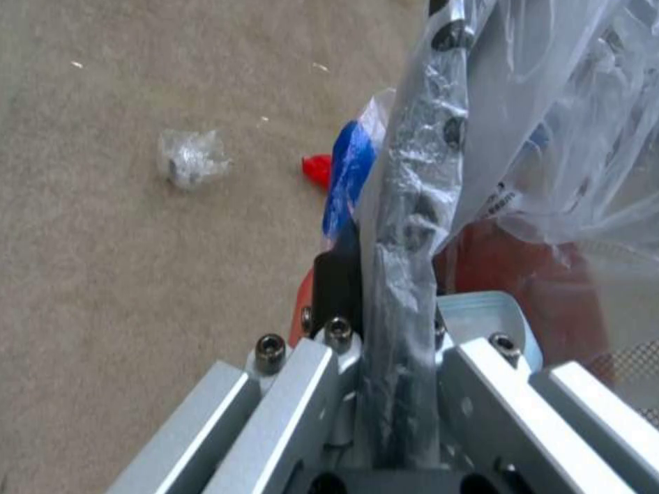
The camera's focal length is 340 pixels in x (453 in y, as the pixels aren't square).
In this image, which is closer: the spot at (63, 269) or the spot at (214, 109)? spot at (63, 269)
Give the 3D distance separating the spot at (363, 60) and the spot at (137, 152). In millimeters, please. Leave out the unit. 614
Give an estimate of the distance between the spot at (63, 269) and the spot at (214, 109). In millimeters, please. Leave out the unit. 322
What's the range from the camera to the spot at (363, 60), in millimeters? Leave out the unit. 922
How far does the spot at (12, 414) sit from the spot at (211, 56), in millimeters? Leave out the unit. 544
